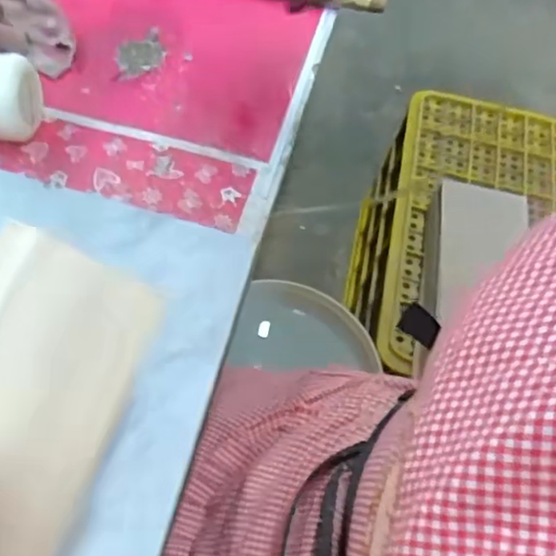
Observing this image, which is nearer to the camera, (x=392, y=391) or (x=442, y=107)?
(x=392, y=391)

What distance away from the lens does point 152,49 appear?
0.586 metres

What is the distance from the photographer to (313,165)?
1.407 metres

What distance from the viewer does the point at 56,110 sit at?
1.710 ft

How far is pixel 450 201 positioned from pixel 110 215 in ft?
2.019

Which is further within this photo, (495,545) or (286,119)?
(286,119)

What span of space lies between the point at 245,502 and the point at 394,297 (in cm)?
59.6

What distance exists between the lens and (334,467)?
369mm

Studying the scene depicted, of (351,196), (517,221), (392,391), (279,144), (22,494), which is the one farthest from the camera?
(351,196)

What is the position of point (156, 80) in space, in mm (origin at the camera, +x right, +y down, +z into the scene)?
(-112, -181, 565)

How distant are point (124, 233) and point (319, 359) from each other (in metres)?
0.447

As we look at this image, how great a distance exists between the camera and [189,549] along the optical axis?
0.437 meters

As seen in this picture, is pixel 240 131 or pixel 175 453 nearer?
pixel 175 453

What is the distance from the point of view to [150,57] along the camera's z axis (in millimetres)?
580

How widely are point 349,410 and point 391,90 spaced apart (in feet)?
4.546

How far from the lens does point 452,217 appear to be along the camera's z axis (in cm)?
92.9

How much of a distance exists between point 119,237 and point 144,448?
0.161 metres

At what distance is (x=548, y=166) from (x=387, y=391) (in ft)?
2.826

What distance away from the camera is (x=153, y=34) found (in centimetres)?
59.6

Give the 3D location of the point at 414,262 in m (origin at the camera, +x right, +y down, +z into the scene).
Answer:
(0.204, -0.022, 0.980)

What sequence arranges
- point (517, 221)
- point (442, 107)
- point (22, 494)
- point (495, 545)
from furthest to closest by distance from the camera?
point (442, 107) > point (517, 221) > point (22, 494) > point (495, 545)

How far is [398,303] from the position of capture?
36.97 inches

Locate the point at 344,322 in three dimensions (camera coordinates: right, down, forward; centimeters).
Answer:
(8.7, 6.0, 84.7)
